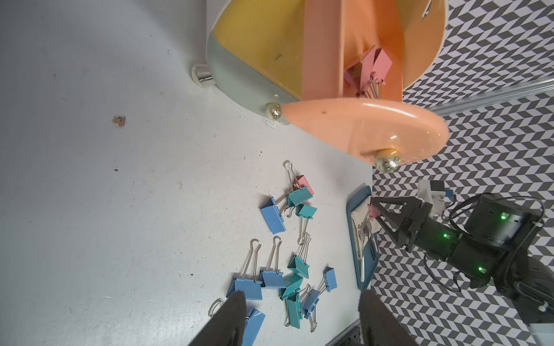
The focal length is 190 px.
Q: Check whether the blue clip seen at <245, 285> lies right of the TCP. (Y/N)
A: N.
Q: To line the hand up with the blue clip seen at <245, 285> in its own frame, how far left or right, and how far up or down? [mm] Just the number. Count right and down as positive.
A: [-68, 160]
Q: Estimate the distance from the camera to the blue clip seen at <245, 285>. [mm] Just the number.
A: 279
